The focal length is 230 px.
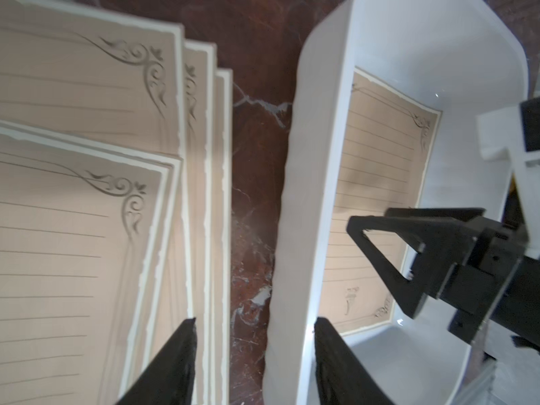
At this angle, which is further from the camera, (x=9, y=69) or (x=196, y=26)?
(x=196, y=26)

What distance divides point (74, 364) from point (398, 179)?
323 mm

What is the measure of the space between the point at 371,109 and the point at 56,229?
0.858 ft

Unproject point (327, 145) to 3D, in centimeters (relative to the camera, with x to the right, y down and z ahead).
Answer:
(3.0, -2.8, 12.3)

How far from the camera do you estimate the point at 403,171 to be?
272mm

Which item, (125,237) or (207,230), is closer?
(125,237)

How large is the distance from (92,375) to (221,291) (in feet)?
0.31

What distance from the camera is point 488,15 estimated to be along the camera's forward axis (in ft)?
0.57

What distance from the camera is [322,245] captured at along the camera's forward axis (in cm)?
12.7

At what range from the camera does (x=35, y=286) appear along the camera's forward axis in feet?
0.39

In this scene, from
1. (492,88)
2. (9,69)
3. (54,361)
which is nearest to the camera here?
(9,69)

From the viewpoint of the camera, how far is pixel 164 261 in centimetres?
15.0

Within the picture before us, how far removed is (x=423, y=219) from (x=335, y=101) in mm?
100

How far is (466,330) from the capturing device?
0.485ft

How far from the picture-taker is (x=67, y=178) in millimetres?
118

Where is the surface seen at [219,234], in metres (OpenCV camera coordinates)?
(-0.038, 0.022, 0.166)

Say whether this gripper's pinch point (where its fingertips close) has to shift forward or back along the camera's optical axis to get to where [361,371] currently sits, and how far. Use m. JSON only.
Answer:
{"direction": "back", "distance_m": 0.027}

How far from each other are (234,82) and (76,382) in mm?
211

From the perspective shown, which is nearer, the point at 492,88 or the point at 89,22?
the point at 89,22

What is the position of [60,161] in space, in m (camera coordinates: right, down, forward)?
(-0.114, -0.021, 0.116)

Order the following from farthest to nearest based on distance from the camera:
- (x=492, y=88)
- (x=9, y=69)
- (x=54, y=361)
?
1. (x=492, y=88)
2. (x=54, y=361)
3. (x=9, y=69)

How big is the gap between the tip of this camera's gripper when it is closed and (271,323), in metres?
0.10

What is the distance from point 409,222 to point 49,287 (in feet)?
0.76

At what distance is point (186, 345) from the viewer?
0.08m

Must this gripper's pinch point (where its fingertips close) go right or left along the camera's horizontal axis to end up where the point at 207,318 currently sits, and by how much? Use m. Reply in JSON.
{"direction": "left", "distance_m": 0.042}

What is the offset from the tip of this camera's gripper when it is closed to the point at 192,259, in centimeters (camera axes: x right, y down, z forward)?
(-5.0, -1.2, 6.4)

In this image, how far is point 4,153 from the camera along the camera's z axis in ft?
0.34
